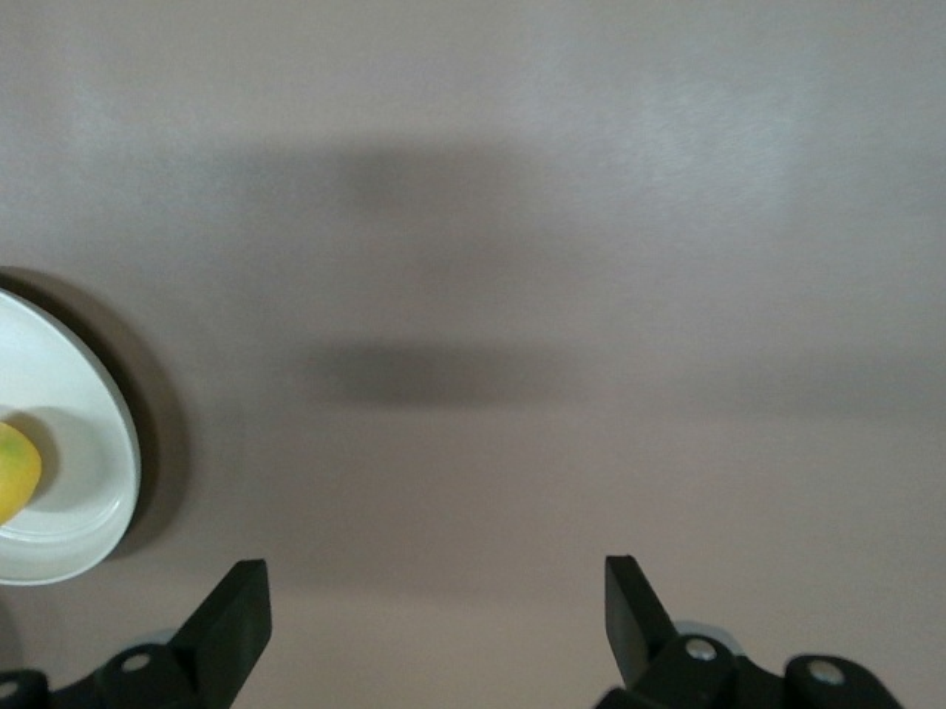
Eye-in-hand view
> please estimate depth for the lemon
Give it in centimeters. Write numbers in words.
thirty-two centimetres
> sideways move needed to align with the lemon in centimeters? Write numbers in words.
twenty-four centimetres left
